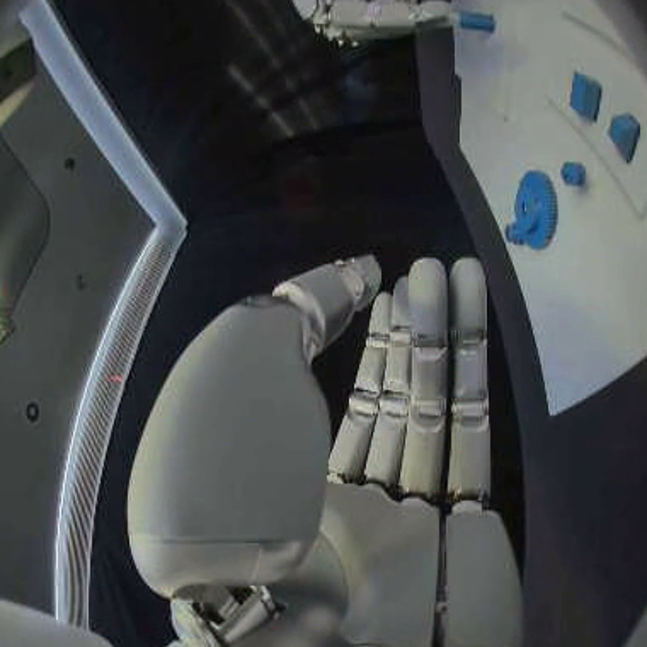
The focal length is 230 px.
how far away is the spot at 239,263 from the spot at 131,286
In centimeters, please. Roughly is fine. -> Just about 87 centimeters.
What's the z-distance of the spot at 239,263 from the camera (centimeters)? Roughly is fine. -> Depth: 112 centimeters.
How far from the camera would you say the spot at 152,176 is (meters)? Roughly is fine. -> 1.34 meters from the camera.
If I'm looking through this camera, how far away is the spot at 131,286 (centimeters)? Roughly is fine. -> Looks like 123 centimeters.
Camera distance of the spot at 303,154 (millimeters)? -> Around 1257 millimeters.
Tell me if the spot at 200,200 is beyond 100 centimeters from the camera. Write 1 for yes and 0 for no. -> 1
